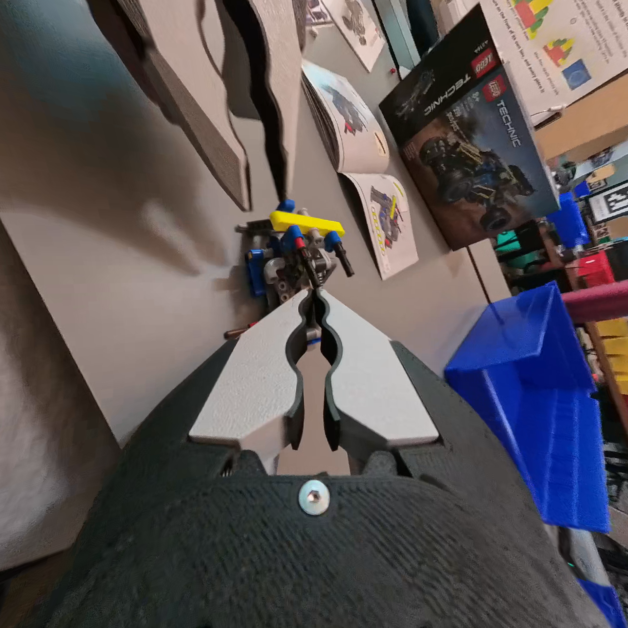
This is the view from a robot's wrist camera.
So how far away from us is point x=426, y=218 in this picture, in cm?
42.5 cm

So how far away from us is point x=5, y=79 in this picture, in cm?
13.2 cm

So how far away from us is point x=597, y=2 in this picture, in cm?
34.7 cm

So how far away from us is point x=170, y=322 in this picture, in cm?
15.5 cm

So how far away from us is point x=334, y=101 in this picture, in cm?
29.7 cm

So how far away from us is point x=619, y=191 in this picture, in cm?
186.3 cm

